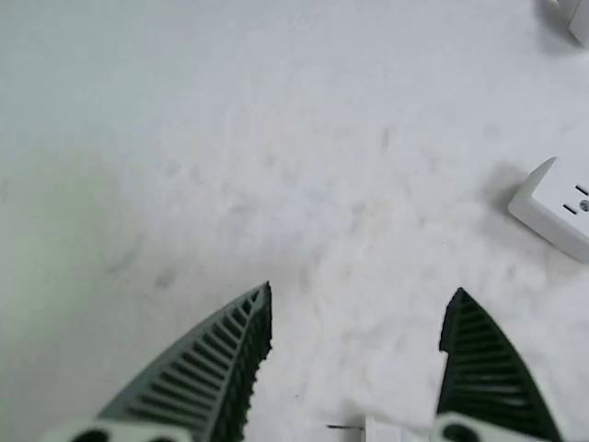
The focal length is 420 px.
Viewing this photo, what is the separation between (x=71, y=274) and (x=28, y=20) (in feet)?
0.520

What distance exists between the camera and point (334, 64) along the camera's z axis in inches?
8.86

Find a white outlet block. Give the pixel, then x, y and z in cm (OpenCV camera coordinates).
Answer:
[561,207], at (11.5, -0.4, 17.6)

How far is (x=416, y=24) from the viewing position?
0.765ft

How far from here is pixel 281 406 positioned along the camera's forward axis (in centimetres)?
16.8

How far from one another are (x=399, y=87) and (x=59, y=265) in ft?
0.614

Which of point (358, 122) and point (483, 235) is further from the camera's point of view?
point (358, 122)

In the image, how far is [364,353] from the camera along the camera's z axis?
17.4cm

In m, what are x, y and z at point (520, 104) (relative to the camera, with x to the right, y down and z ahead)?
(0.119, -0.057, 0.214)

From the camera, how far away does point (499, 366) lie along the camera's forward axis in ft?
0.287

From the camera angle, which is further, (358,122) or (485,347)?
(358,122)

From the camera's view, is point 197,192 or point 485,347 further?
point 197,192

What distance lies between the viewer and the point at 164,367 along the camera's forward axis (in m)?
0.088

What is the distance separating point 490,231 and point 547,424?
129mm

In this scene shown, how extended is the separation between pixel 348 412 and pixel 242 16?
0.210 m

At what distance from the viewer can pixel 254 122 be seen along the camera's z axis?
214 millimetres

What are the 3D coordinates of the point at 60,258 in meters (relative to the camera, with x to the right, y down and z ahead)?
(-0.103, 0.019, 0.193)

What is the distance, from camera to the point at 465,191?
0.198 metres
